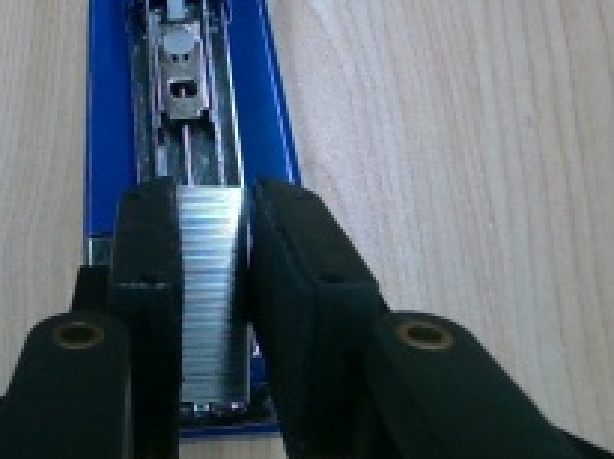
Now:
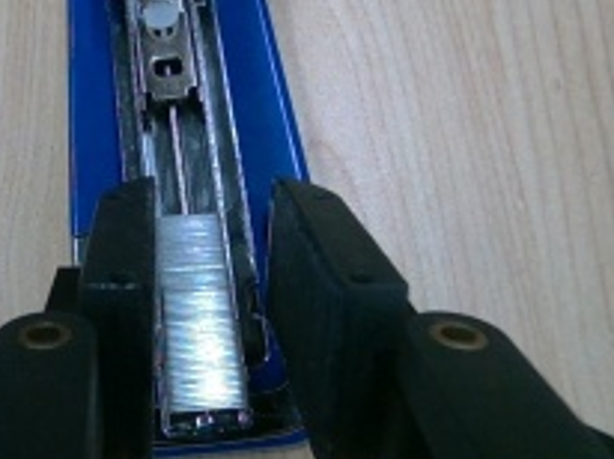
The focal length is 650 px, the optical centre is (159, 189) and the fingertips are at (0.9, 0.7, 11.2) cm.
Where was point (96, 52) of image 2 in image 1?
[116, 70]
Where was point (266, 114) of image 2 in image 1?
[267, 134]
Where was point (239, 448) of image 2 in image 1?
[229, 436]
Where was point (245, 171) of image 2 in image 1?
[247, 186]
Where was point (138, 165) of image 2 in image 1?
[153, 175]
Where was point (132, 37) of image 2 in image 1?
[152, 59]
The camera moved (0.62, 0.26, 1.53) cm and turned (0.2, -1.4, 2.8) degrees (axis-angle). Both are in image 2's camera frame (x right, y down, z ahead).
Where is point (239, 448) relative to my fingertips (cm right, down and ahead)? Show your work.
In image 1: (229, 436)
Lens distortion: small
Without the rotation = (229, 436) rotated by (-0.2, 1.4, -2.8) degrees = (257, 435)
Shift in x = 257 − 239 = 18 px
Pixels from centre = 257 − 159 = 98 px
Depth = (focal length × move right − pixels from centre × move ahead) / shift = (650 × 0.62 − 98 × 1.53) / 18 = (403 − 149.94) / 18 = 253.06 / 18 = 14.1 cm
Right of the camera = (x − centre x) × depth / focal length = (239 − 159) × 14.1 / 650 = 1.7 cm
Down from the camera = (y − centre y) × depth / focal length = (448 − 189) × 14.1 / 650 = 5.6 cm
Offset = (right, down, depth) − fingertips = (1.7, 5.6, 14.1) − (0.9, 0.7, 11.2) = (0.8, 4.9, 2.9) cm
Between the fingers? no
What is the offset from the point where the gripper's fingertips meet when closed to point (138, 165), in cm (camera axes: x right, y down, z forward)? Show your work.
In image 1: (153, 175)
Lens distortion: small
Without the rotation = (153, 175) rotated by (-0.2, 1.4, -2.8) degrees = (168, 177)
Shift in x = 168 − 138 = 30 px
Pixels from centre = 168 − 159 = 9 px
Depth = (focal length × move right − pixels from centre × move ahead) / shift = (650 × 0.62 − 9 × 1.53) / 30 = (403 − 13.77) / 30 = 389.23 / 30 = 13.0 cm
Right of the camera = (x − centre x) × depth / focal length = (138 − 159) × 13.0 / 650 = -0.4 cm
Down from the camera = (y − centre y) × depth / focal length = (165 − 189) × 13.0 / 650 = -0.5 cm
Offset = (right, down, depth) − fingertips = (-0.4, -0.5, 13.0) − (0.9, 0.7, 11.2) = (-1.3, -1.2, 1.8) cm
Between the fingers? no
